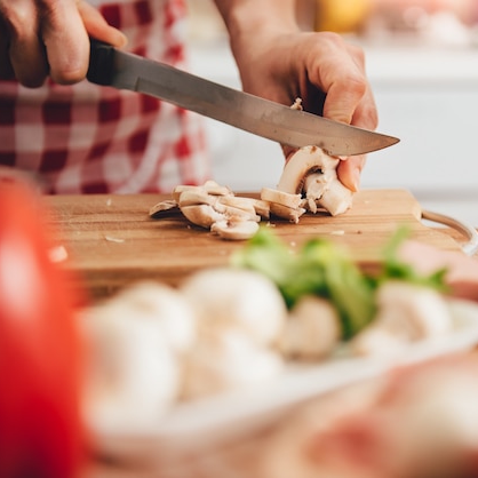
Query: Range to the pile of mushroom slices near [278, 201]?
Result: 0.924 m
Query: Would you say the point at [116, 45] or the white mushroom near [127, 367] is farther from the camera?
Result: The point at [116, 45]
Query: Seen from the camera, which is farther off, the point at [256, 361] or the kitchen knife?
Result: The kitchen knife
